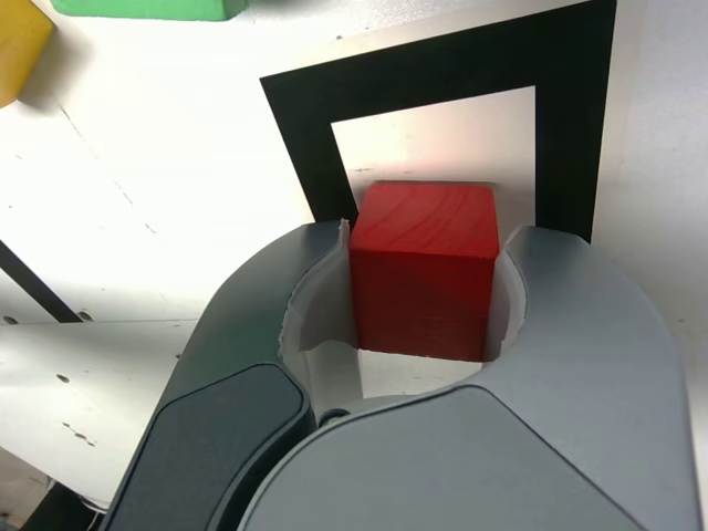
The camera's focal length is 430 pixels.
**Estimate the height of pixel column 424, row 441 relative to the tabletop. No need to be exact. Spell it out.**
Ten centimetres

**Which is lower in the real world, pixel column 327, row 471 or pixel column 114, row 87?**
Pixel column 114, row 87

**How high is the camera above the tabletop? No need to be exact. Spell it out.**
Thirteen centimetres

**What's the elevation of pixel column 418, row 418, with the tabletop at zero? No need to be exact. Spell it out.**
Ten centimetres

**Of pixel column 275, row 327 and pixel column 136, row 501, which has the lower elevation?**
Pixel column 275, row 327

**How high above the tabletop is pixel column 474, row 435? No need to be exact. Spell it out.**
Ten centimetres

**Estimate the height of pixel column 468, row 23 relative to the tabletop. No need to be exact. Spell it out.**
Zero centimetres

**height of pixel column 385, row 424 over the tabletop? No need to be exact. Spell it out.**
Ten centimetres

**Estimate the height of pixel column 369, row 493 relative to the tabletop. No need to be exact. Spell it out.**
Eleven centimetres

